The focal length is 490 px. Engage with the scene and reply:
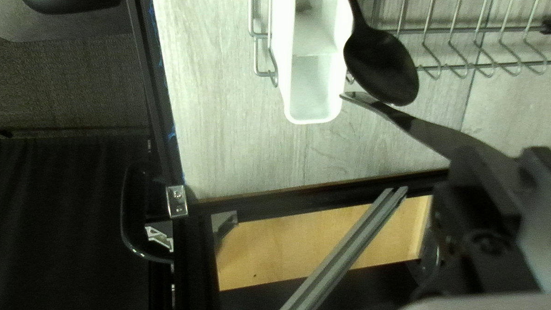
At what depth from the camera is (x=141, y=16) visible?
430 mm

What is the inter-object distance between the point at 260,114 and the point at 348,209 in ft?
0.555

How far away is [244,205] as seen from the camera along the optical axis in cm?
54.5

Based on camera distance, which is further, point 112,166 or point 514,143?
point 112,166

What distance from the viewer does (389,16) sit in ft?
1.506

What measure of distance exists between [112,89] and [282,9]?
115.5 centimetres

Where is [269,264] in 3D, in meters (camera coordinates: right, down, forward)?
(-0.007, 0.139, 0.628)

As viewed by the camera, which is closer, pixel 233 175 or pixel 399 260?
pixel 233 175

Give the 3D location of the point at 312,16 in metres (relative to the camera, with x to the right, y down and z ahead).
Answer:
(0.030, -0.111, 0.411)

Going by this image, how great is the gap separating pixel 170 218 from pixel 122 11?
27.8cm

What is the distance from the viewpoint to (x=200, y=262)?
48.1 cm

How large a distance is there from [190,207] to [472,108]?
32.3 centimetres

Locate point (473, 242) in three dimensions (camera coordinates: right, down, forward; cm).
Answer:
(4.7, 2.1, 11.5)

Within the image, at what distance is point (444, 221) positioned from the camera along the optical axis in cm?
14.2

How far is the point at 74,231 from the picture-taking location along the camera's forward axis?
44.19 inches

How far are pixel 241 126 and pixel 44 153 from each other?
104.0 centimetres

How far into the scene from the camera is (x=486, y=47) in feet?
1.624

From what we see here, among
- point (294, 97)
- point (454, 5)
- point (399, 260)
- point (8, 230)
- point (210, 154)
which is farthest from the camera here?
point (8, 230)

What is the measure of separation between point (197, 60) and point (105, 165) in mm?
970

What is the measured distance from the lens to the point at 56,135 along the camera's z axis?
1445mm

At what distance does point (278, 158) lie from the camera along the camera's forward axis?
530 mm

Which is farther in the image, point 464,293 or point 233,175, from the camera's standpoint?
point 233,175

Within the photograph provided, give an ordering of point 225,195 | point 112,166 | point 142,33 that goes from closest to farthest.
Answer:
point 142,33
point 225,195
point 112,166
